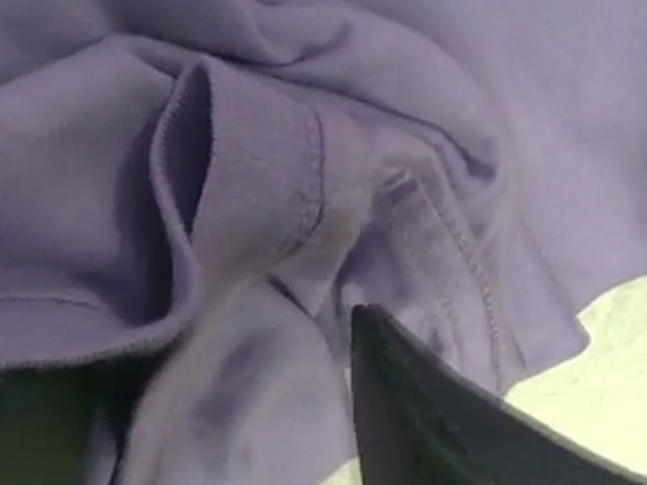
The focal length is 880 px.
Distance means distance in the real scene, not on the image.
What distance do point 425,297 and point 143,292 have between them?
55 millimetres

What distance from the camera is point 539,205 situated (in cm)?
21.8

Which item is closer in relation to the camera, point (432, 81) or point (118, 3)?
point (118, 3)

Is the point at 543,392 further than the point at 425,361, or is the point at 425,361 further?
the point at 543,392

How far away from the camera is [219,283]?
0.141 meters

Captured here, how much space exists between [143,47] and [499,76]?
0.089 metres

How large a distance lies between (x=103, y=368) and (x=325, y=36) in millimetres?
64

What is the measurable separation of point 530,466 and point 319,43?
0.271 feet

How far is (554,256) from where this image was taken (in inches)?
9.08

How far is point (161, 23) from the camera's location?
5.19 inches

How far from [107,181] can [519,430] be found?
7.0 cm

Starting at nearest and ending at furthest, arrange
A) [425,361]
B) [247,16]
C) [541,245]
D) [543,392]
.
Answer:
1. [425,361]
2. [247,16]
3. [541,245]
4. [543,392]

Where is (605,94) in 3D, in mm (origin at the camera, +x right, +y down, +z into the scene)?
(65, -34, 206)

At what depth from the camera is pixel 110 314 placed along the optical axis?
5.20 inches

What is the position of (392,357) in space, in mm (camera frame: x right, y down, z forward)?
(9, 15, 114)

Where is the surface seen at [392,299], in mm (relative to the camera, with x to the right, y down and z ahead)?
(12, 10, 163)

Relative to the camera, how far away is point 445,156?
0.522ft

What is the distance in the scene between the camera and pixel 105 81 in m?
0.125

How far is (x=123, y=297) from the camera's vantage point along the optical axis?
13.4 centimetres

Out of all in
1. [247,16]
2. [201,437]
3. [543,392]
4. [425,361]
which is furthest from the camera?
[543,392]

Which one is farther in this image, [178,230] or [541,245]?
[541,245]

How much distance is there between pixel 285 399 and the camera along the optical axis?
169 millimetres

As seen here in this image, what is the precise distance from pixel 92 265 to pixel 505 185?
0.272ft
